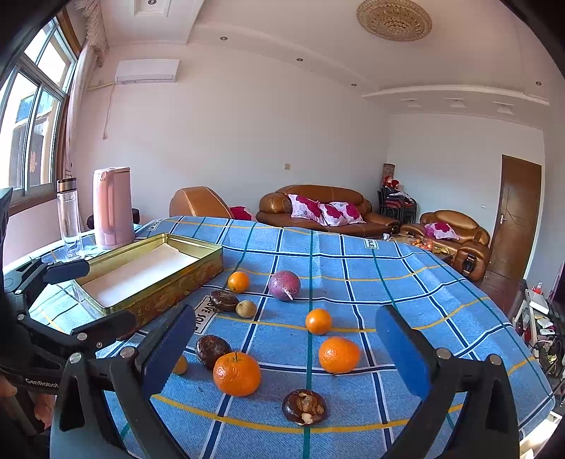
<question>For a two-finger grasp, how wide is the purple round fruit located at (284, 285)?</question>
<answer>5.0 cm</answer>
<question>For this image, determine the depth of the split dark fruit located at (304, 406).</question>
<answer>14.6 cm</answer>
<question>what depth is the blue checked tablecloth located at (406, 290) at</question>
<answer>36.7 cm</answer>
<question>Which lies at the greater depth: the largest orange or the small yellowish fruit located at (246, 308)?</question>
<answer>the small yellowish fruit</answer>
